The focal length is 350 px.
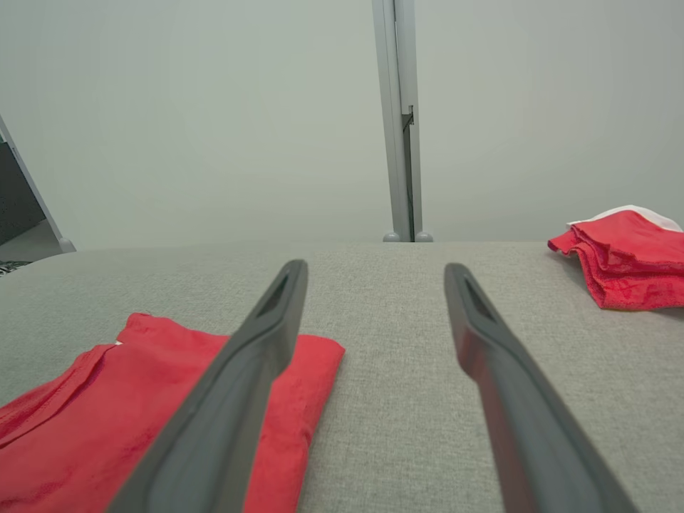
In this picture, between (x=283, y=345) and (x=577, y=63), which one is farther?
(x=577, y=63)

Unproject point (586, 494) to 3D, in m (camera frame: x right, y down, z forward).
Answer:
(0.037, 0.036, 0.048)

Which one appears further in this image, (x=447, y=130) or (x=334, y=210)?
(x=334, y=210)

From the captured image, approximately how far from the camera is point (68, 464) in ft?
0.659

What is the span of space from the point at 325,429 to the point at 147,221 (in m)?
0.932

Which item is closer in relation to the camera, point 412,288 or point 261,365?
point 261,365

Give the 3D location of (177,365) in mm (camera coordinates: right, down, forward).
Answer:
(-114, 76, 256)

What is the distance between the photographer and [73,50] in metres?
0.795

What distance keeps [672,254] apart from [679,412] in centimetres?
15.2

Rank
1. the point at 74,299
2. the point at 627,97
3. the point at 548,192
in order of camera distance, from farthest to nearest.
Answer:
the point at 548,192 → the point at 627,97 → the point at 74,299

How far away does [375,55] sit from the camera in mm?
621

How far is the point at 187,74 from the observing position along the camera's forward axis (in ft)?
2.446

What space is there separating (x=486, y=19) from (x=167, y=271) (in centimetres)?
62.7

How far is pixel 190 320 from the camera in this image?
14.32 inches

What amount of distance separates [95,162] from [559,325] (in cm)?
108.1

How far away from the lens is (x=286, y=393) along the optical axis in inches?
8.78

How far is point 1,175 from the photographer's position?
1869 mm

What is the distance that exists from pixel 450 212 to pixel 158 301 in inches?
21.82

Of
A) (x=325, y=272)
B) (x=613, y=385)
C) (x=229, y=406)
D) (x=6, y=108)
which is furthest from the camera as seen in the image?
(x=6, y=108)

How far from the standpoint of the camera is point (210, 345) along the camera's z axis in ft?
0.994

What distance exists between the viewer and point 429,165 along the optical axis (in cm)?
68.9

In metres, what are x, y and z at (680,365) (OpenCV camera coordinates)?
(0.241, 0.079, 0.219)

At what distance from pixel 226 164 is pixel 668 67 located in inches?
33.92
